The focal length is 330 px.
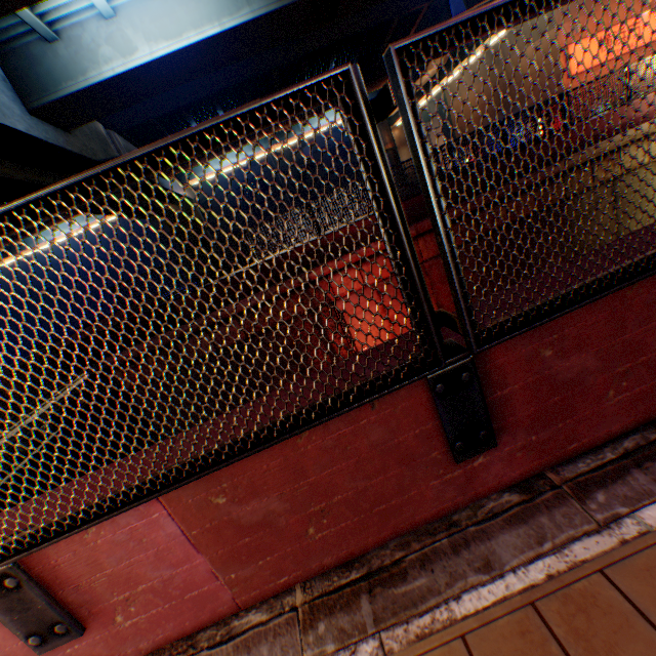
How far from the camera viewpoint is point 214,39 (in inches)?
402

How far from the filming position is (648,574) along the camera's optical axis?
4.63 ft

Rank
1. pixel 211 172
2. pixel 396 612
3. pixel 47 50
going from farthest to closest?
pixel 211 172, pixel 47 50, pixel 396 612

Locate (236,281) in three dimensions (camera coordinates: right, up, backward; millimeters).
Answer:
(-3306, 1681, -11820)

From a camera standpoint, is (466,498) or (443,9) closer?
(466,498)

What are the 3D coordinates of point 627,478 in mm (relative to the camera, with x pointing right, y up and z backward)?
(1606, -804, -1757)

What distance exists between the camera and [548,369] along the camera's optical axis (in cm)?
177

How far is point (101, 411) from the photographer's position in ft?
40.1

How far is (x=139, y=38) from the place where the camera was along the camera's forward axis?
9773 mm

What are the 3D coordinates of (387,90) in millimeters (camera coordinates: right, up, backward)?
(214, 845, -1168)

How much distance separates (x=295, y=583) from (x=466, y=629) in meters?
0.94

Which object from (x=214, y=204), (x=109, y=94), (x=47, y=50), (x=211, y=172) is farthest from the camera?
(x=214, y=204)

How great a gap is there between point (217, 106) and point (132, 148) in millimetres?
5236

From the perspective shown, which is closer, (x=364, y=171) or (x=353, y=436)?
(x=364, y=171)

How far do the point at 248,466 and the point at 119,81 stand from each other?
44.3ft

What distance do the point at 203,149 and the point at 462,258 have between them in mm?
13096

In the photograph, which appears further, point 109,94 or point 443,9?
point 443,9

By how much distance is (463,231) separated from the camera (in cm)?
1236

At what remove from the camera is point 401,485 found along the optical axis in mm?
1834

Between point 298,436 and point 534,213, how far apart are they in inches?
571

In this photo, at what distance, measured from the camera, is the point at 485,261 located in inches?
507

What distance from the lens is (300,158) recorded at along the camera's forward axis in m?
42.0

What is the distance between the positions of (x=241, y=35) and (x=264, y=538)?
1395 cm
